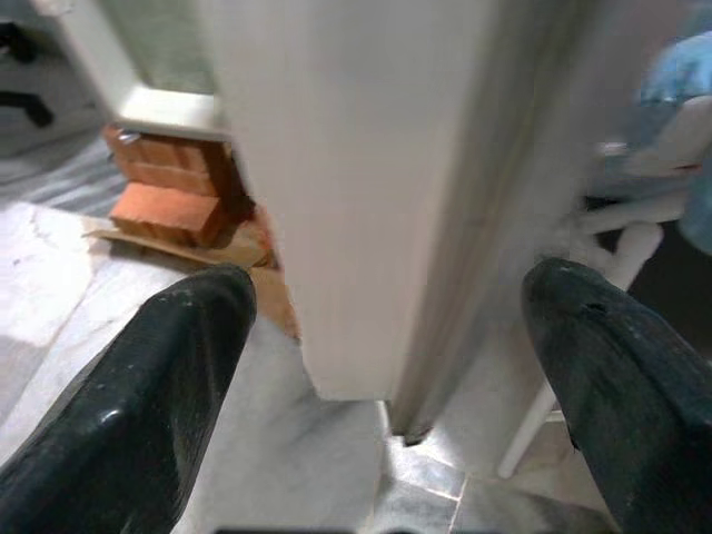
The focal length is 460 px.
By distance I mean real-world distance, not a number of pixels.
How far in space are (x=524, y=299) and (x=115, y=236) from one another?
3.263 feet

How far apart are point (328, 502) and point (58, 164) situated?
97.6 cm

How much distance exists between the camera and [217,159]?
88.0 cm

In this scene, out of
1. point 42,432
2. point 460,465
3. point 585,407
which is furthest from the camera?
point 460,465

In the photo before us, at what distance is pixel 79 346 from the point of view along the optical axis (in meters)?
0.85

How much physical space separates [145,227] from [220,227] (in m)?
0.15

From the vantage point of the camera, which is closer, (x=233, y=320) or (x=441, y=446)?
(x=233, y=320)

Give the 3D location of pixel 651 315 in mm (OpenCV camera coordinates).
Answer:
(47, 8, 72)

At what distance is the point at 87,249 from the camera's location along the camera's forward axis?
949 mm

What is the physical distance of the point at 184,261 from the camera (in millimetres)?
926

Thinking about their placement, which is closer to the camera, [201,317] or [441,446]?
[201,317]

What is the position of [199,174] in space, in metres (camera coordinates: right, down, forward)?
(-0.309, -0.178, 0.877)

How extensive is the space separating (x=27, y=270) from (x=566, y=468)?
1.09 metres

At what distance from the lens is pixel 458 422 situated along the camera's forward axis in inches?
30.14

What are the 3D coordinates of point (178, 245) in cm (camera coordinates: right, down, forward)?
(-36.7, -4.2, 92.0)

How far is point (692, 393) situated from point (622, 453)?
0.02 m

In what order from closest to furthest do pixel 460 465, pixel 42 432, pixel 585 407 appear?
1. pixel 42 432
2. pixel 585 407
3. pixel 460 465

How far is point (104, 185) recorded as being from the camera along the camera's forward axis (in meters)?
1.04

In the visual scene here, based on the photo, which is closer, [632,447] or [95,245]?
[632,447]

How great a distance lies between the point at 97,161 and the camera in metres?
1.07

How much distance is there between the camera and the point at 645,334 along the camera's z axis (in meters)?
0.07

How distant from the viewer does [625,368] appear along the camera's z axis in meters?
0.07

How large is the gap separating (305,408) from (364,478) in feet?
0.50
